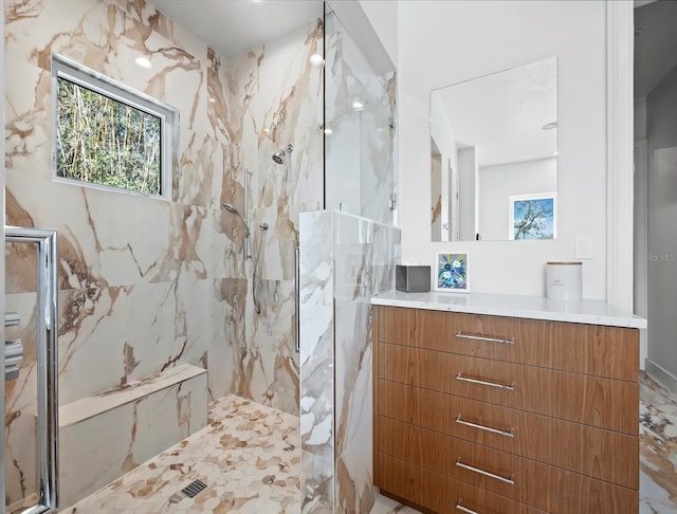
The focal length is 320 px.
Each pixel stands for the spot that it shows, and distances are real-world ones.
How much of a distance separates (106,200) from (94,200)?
65 mm

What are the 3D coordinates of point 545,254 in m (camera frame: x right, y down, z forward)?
(1.07, -0.01, 1.65)

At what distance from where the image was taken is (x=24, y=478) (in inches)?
56.6

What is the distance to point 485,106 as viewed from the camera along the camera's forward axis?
5.95 feet

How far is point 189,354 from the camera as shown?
2434mm

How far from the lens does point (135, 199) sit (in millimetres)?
2100

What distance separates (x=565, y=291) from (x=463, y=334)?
563 mm

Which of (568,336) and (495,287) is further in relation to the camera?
(495,287)

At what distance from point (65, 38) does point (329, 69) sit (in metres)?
1.57

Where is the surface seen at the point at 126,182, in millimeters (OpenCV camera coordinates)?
(-1398, -492, 2105)

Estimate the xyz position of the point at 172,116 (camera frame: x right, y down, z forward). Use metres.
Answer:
(-1.22, -1.04, 2.36)

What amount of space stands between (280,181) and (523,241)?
169cm

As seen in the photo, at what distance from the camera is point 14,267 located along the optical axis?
1.43 meters

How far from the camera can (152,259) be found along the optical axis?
2203 millimetres

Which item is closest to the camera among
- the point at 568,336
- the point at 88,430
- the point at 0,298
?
the point at 0,298

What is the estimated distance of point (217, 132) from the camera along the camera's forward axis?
8.64ft

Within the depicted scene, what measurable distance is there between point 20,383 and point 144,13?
91.2 inches

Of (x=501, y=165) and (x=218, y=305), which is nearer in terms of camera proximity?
(x=501, y=165)

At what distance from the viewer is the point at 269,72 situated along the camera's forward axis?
99.2 inches

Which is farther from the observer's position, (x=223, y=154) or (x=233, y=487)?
(x=223, y=154)

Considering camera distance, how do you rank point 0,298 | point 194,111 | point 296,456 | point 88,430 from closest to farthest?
point 0,298 < point 88,430 < point 296,456 < point 194,111

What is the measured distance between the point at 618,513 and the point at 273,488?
1457 millimetres

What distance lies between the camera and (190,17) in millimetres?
2273
